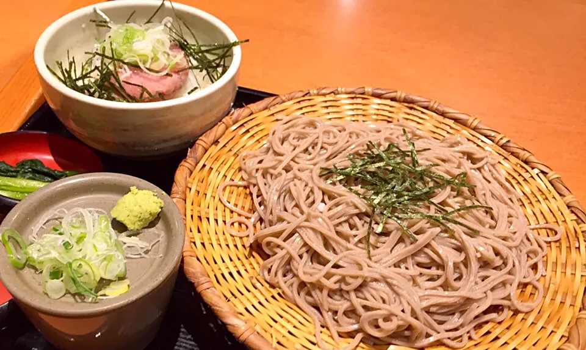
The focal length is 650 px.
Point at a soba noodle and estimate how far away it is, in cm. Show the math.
Position in the image: (397, 263)
Edge pixels: (221, 185), (541, 290)
Size in the image = √((541 − 221)² + (290 − 185)²) = 337 px
Actual size ≈ 17.8 cm
Distance = focal length × actual size / size in the image = 650 × 17.8 / 337 = 34.3 cm
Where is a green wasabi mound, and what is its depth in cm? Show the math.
Position in the image: (137, 208)
Edge pixels: (112, 217), (162, 200)
Size in the image = √((162 − 112)² + (217 − 200)²) = 53 px
Actual size ≈ 2.4 cm
Distance = focal length × actual size / size in the image = 650 × 2.4 / 53 = 29.4 cm
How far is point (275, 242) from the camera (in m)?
0.342
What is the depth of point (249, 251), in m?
0.354
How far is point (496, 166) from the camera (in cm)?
39.2
